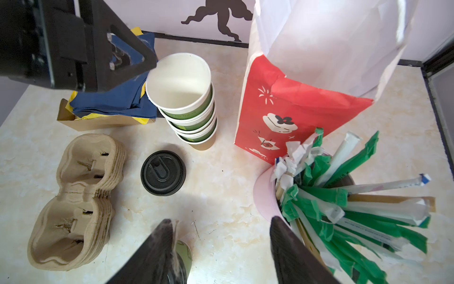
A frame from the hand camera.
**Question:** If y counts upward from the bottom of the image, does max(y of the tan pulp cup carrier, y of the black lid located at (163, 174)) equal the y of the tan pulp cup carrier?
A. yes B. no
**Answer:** B

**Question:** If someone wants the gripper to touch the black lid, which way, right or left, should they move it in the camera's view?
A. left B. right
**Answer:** A

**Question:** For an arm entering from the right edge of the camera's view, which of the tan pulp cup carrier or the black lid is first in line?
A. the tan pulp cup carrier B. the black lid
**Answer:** B

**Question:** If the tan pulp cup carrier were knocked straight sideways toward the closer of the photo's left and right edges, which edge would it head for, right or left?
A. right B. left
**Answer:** B

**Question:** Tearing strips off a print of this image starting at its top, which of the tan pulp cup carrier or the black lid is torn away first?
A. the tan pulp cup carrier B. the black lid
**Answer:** B

